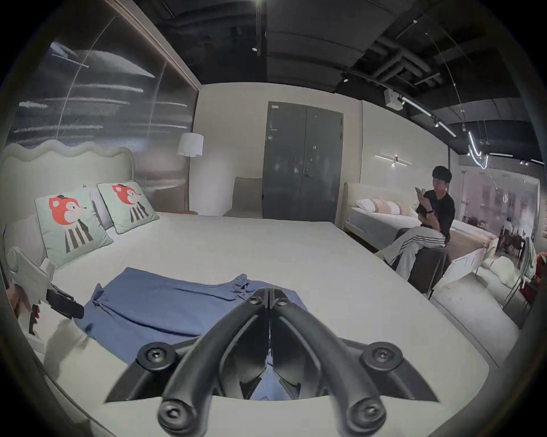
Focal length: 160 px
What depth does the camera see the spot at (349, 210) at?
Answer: Approx. 2.7 m.
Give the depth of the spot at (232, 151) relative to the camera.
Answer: Approx. 2.6 m.
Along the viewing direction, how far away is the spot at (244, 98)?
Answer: Approx. 2.4 m.
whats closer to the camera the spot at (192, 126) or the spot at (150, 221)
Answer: The spot at (150, 221).
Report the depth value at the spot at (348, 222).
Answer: Approx. 2.7 m.
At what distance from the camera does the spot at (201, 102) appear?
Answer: Approx. 2.4 m.
